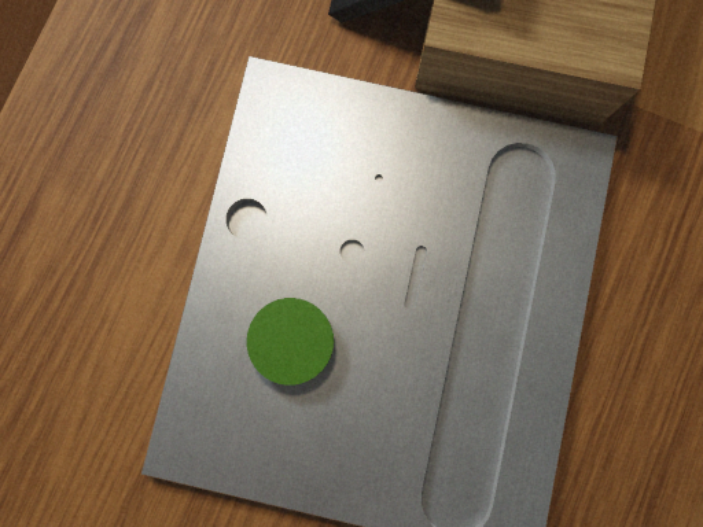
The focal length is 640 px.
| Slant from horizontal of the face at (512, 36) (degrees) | 0° |
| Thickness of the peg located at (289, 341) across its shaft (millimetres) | 41 millimeters |
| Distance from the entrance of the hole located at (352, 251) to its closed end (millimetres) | 5 millimeters |
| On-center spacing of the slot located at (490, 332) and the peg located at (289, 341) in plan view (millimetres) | 98 millimeters |
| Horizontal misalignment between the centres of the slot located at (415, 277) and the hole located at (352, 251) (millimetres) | 34 millimeters |
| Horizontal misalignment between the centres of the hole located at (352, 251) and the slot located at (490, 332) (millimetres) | 80 millimeters |
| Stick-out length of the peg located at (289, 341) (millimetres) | 13 millimeters |
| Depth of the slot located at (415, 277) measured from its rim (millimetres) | 3 millimeters |
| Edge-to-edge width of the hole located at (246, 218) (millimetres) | 21 millimeters |
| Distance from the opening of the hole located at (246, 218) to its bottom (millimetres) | 9 millimeters |
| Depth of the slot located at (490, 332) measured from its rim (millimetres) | 6 millimeters |
